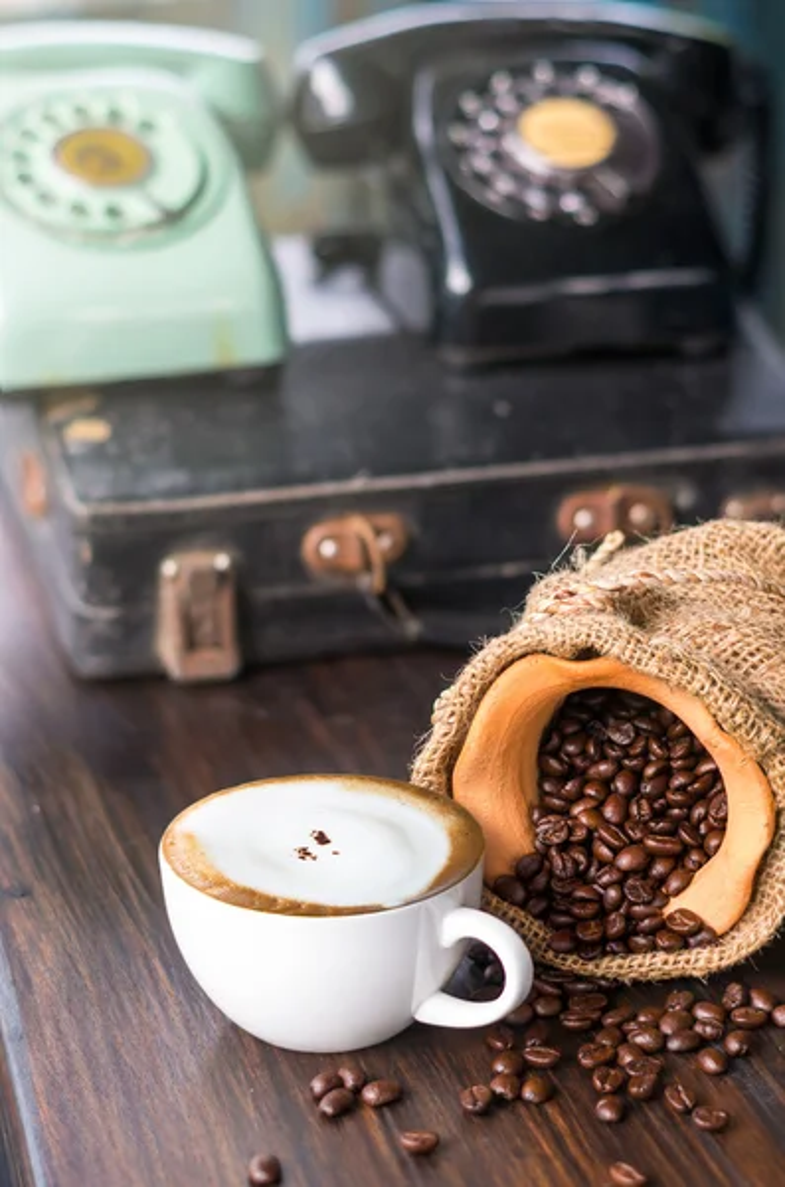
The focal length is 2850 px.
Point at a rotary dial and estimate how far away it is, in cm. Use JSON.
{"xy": [554, 143], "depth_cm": 120.6}
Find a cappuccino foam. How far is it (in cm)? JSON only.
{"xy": [323, 845], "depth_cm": 78.4}
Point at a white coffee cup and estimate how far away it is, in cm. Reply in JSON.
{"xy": [335, 911], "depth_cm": 75.8}
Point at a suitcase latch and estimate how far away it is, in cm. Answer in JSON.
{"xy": [198, 616], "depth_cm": 101.9}
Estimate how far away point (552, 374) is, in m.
1.133
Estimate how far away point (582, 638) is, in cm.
79.9
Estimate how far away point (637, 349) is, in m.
1.152
